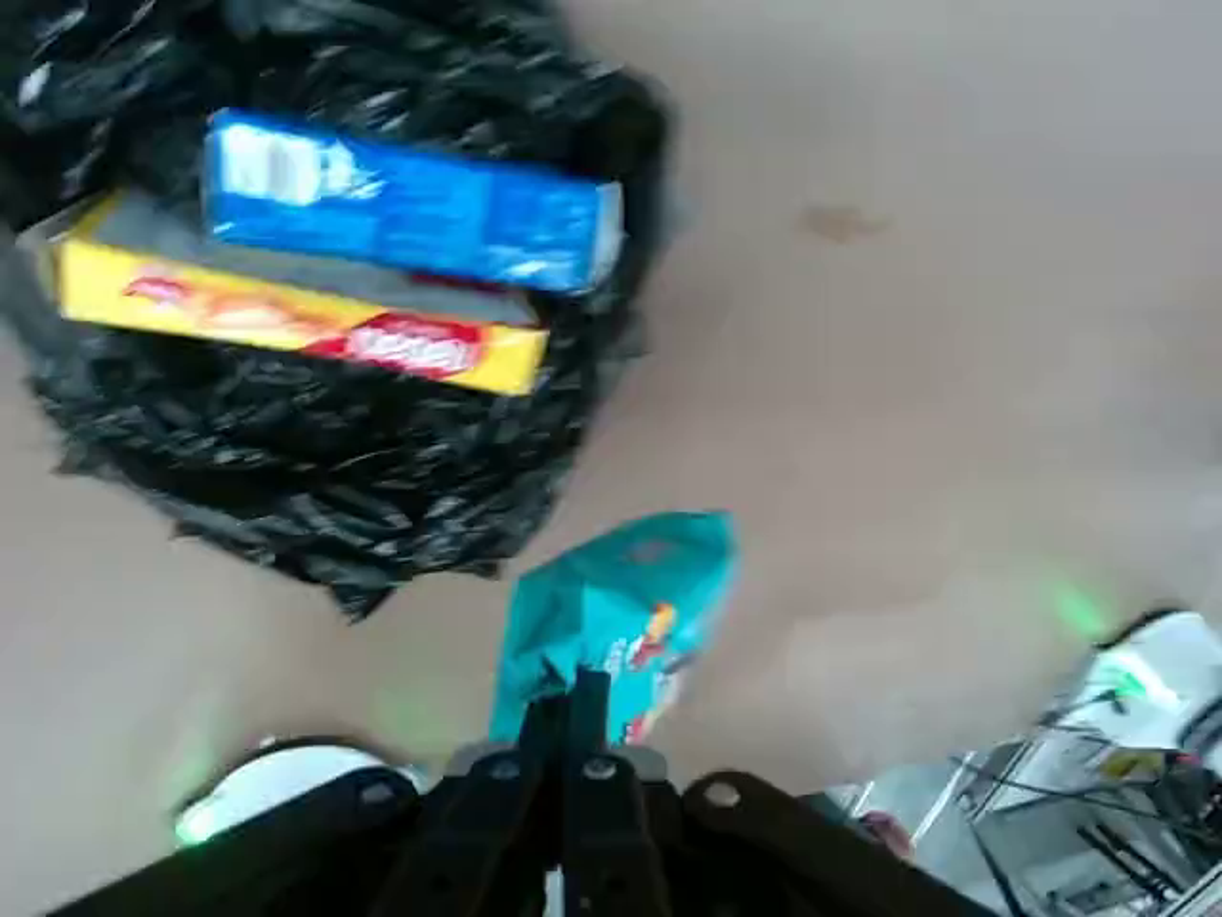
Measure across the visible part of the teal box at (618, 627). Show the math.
Actual size ≈ 4.8 cm
Opposite edges: (505, 622), (706, 631)
Size in pixels = √((706 - 505)² + (631 - 622)²) = 201 px
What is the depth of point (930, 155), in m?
0.462
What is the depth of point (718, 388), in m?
0.524
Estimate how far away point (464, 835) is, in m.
0.089
